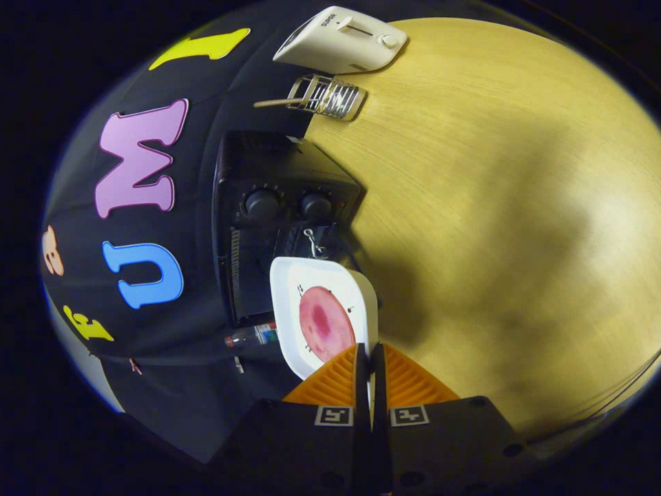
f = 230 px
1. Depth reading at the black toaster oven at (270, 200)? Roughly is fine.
That's 9 in.
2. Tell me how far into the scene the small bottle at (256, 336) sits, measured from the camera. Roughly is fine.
It's about 20 in away.
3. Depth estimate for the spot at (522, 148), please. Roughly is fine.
5 in or so.
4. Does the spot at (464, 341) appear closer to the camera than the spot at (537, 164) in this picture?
no
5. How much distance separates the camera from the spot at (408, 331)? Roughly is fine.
About 11 in from the camera.
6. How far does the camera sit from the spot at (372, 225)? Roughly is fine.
12 in from the camera.
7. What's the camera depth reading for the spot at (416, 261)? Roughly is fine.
10 in, roughly.
